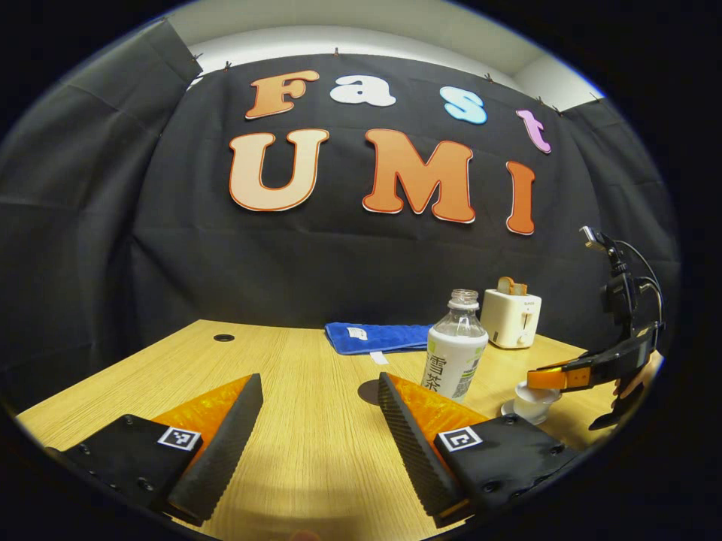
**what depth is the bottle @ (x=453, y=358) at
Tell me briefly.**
The depth is 194 millimetres.

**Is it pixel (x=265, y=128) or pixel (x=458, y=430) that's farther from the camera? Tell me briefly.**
That's pixel (x=265, y=128).

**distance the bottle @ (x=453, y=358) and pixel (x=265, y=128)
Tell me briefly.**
I get 774 millimetres.

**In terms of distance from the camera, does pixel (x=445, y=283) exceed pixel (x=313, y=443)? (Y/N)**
Y

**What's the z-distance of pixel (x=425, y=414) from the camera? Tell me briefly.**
96 millimetres.

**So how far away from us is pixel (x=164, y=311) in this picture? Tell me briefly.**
Roughly 503 millimetres from the viewpoint.

